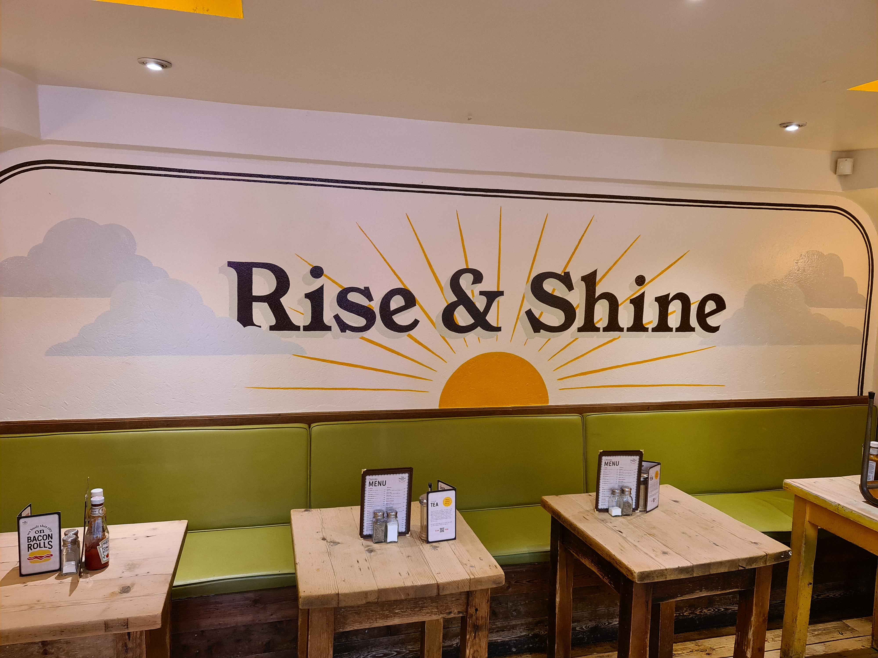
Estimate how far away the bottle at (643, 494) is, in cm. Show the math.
Opposite edges: (644, 473), (642, 511)
True span ≈ 14.6 cm
Span in the image = √((644 - 642)² + (511 - 473)²) = 38 px
Focal length ≈ 630 px
Depth = focal length × true span / span in the image = 630 × 14.6 / 38 = 242.1 cm
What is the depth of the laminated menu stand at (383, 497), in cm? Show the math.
Opposite edges: (369, 469), (369, 538)
True span ≈ 23.2 cm
Span in the image = 538 - 469 = 69 px
Depth = focal length × true span / span in the image = 630 × 23.2 / 69 = 211.8 cm
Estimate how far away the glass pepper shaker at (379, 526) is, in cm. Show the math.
Opposite edges: (379, 509), (378, 542)
True span ≈ 11.1 cm
Span in the image = √((379 - 378)² + (542 - 509)²) = 33 px
Depth = focal length × true span / span in the image = 630 × 11.1 / 33 = 211.9 cm
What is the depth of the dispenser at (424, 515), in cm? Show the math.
Opposite edges: (428, 482), (423, 541)
True span ≈ 19.6 cm
Span in the image = √((428 - 423)² + (541 - 482)²) = 59 px
Depth = focal length × true span / span in the image = 630 × 19.6 / 59 = 209.3 cm
